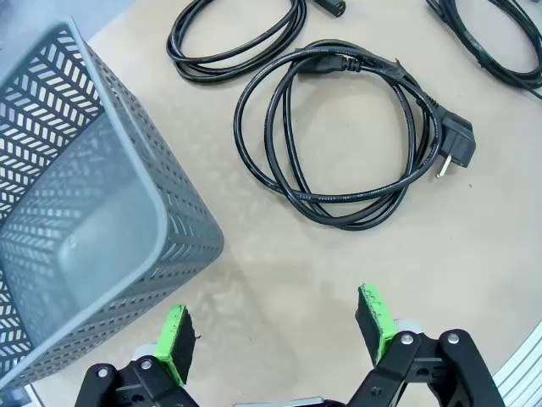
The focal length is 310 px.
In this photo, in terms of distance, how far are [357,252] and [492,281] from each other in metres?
0.132

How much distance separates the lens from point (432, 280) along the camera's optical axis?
0.226m

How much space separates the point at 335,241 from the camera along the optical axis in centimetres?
24.2

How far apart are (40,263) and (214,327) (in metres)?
0.220

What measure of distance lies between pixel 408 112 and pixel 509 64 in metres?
0.172

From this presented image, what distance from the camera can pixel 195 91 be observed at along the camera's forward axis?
0.280 m

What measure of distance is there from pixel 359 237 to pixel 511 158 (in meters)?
0.177

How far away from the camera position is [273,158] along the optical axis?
22.4 cm

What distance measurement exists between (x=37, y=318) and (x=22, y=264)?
0.221ft

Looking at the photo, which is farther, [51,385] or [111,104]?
[51,385]

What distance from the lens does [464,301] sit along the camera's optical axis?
21.8cm

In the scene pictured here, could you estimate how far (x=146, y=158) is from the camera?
147 mm

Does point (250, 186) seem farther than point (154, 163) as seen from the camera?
Yes

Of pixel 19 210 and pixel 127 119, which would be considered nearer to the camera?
pixel 127 119

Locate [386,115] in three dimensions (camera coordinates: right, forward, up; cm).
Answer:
(10.2, 25.0, 8.1)

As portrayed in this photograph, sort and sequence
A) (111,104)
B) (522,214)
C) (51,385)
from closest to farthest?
(111,104) < (522,214) < (51,385)

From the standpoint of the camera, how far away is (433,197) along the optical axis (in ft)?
0.772

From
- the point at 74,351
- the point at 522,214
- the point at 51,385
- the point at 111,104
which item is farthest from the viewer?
the point at 51,385

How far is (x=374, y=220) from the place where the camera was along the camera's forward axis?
0.232 meters

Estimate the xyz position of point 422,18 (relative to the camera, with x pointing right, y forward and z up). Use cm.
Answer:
(16.5, 26.1, 20.7)

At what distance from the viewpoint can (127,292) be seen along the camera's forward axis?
0.441 feet

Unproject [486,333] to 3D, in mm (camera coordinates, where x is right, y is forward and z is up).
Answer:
(193, 210, -113)

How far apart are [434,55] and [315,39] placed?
12.4 cm
